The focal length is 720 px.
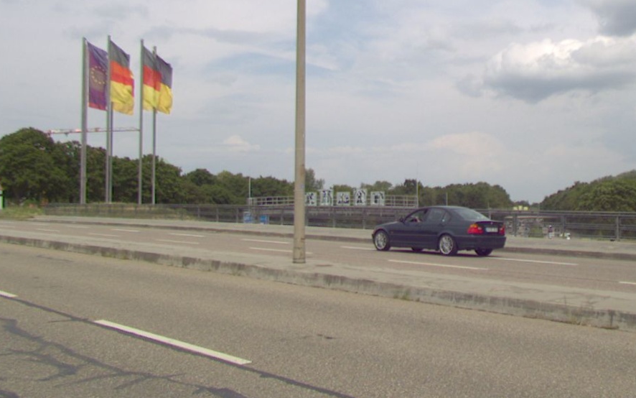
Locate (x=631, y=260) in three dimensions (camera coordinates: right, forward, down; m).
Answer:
(8.89, 19.41, 1.70)

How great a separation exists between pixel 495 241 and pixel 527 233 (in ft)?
3.16

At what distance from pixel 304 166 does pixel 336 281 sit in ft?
8.66

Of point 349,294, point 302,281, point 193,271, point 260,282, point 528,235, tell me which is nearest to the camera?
point 349,294

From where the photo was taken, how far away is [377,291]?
33.3 ft

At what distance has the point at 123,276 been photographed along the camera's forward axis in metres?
14.0

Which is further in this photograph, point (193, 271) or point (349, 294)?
point (193, 271)

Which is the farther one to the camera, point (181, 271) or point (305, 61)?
point (181, 271)

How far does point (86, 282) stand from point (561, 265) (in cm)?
1125

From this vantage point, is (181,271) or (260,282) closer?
(260,282)

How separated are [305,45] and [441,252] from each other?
8.92 m

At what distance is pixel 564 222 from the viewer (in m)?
26.1

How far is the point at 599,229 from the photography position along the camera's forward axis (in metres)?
25.0

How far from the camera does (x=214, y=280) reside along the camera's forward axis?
12732 mm

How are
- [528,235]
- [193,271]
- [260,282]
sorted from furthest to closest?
1. [528,235]
2. [193,271]
3. [260,282]

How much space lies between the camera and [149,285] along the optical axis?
1240 centimetres

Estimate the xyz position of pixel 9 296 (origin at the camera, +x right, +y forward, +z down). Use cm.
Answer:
(-462, 1157, 142)

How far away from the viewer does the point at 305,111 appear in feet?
41.8

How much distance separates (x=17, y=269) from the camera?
613 inches

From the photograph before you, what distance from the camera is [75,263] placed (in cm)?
1667

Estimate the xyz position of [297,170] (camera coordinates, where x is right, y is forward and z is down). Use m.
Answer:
(-0.33, 12.69, -0.49)

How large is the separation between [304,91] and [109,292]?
4.53 meters

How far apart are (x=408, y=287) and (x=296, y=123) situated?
420 cm
